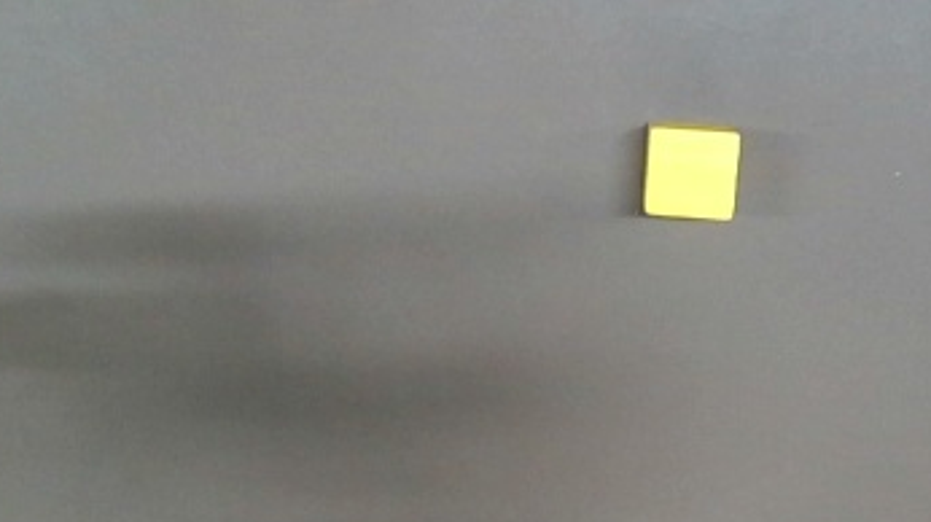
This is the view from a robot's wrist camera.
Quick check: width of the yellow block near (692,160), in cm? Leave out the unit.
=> 5.1
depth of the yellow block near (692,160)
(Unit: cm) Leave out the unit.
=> 57.7
